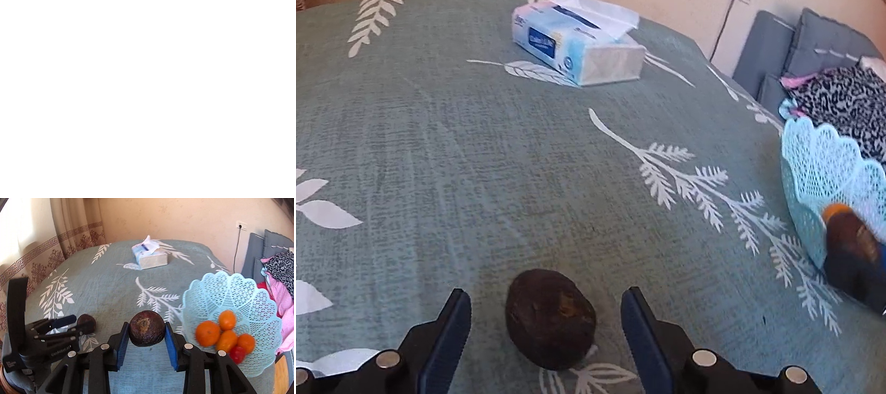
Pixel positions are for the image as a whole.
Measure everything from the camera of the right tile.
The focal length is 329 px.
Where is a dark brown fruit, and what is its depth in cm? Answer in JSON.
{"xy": [551, 318], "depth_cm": 11.8}
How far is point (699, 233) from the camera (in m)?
0.20
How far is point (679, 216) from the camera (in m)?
0.20
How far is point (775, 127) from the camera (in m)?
0.34
